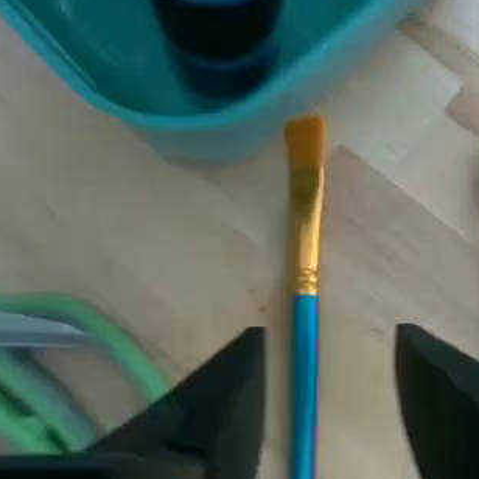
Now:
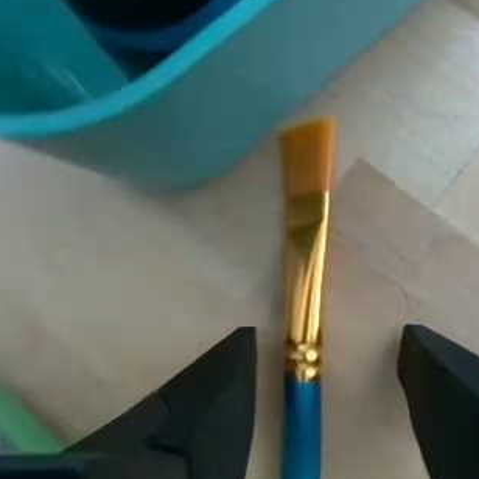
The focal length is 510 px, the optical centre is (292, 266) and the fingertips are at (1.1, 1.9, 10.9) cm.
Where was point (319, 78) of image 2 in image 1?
[318, 87]
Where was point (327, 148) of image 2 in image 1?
[321, 138]
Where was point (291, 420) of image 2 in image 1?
[298, 330]
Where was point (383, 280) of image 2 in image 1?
[357, 227]
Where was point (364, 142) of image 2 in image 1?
[344, 132]
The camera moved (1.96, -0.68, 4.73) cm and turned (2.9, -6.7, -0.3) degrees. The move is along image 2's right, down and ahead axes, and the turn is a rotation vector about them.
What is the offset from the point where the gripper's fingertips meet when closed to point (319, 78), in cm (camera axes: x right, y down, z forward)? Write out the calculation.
Match in image 1: (318, 87)
Lens distortion: small
Without the rotation = (318, 87) rotated by (-2.9, 6.7, 0.3) degrees = (378, 114)
Shift in x = 378 - 319 = 59 px
Pixels from centre = 378 - 292 = 86 px
Depth = (focal length · move right - pixels from centre · move ahead) / shift = (510 · 1.96 - 86 · 4.73) / 59 = (999.6 - 406.78) / 59 = 592.82 / 59 = 10.0 cm
Right of the camera = (x - centre x) · depth / focal length = (319 - 292) · 10.0 / 510 = 0.5 cm
Down from the camera = (y - centre y) · depth / focal length = (78 - 266) · 10.0 / 510 = -3.7 cm
From the fingertips = (right, down, depth) - fingertips = (0.5, -3.7, 10.0) - (1.1, 1.9, 10.9) = (-0.6, -5.6, -0.9) cm
Would the fingertips close on that exact spot? no
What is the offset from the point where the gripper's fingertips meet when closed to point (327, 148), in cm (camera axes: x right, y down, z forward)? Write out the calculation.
Match in image 1: (321, 138)
Lens distortion: small
Without the rotation = (321, 138) rotated by (-2.9, 6.7, 0.3) degrees = (381, 164)
Shift in x = 381 - 327 = 54 px
Pixels from centre = 381 - 292 = 89 px
Depth = (focal length · move right - pixels from centre · move ahead) / shift = (510 · 1.96 - 89 · 4.73) / 54 = (999.6 - 420.97) / 54 = 578.63 / 54 = 10.7 cm
Right of the camera = (x - centre x) · depth / focal length = (327 - 292) · 10.7 / 510 = 0.7 cm
Down from the camera = (y - centre y) · depth / focal length = (148 - 266) · 10.7 / 510 = -2.5 cm
From the fingertips = (right, down, depth) - fingertips = (0.7, -2.5, 10.7) - (1.1, 1.9, 10.9) = (-0.4, -4.4, -0.2) cm
Would the fingertips close on that exact spot? no
